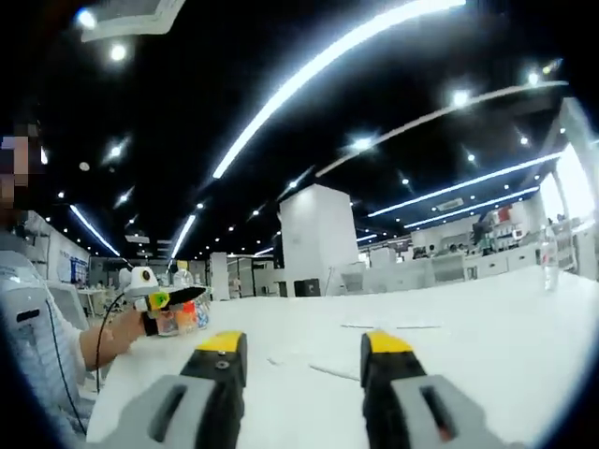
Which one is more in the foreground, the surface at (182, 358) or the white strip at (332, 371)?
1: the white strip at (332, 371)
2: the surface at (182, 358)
1
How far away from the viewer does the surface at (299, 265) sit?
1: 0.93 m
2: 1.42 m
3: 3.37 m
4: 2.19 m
3
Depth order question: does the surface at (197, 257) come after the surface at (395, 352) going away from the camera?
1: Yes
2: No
1
